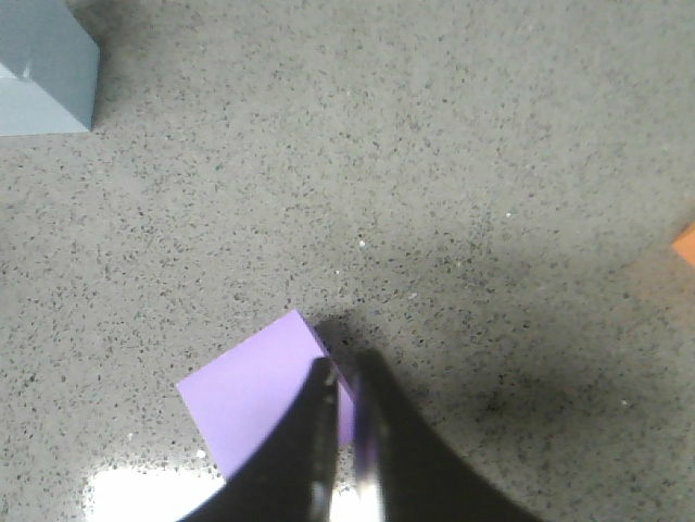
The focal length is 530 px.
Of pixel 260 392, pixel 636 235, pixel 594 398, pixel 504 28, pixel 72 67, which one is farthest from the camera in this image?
pixel 504 28

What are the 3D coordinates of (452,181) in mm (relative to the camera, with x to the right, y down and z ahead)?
(63, -39, 310)

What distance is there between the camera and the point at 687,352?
275mm

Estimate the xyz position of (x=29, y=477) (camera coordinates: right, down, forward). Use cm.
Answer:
(-16.4, 12.0, 28.2)

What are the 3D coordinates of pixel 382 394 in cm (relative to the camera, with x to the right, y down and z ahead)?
(0.7, 2.6, 9.5)

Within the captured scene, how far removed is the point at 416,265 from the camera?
298 millimetres

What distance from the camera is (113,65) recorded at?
1.139ft

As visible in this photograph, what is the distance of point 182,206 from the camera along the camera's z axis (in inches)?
12.50

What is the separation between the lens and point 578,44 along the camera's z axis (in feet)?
1.078

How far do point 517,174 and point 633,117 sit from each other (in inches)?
2.99

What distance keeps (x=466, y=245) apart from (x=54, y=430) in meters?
0.243

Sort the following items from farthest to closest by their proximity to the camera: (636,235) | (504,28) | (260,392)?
(504,28)
(636,235)
(260,392)

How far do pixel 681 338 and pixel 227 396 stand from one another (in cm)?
22.9

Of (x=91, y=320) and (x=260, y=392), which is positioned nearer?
(x=260, y=392)

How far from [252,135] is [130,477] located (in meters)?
0.201

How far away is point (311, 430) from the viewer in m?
0.084

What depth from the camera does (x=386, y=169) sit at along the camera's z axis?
31.5 centimetres

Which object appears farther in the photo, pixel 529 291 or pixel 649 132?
pixel 649 132

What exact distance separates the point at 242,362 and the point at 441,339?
111 mm

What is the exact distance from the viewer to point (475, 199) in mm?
306

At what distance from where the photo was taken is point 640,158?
0.305 metres

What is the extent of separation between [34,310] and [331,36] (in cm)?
24.2

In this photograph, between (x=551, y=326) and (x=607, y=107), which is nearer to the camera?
(x=551, y=326)
